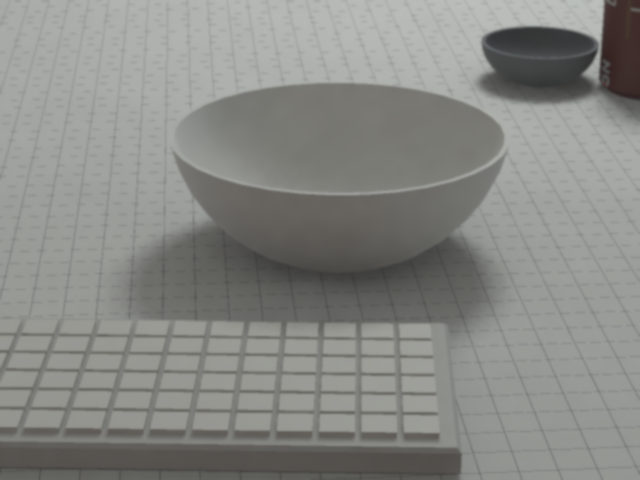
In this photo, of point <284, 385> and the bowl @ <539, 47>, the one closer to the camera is point <284, 385>.
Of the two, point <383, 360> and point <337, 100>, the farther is point <337, 100>.
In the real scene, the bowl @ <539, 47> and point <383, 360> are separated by 562mm, point to point.
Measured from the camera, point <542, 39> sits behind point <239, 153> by 288mm.
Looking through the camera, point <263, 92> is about 1030mm away.
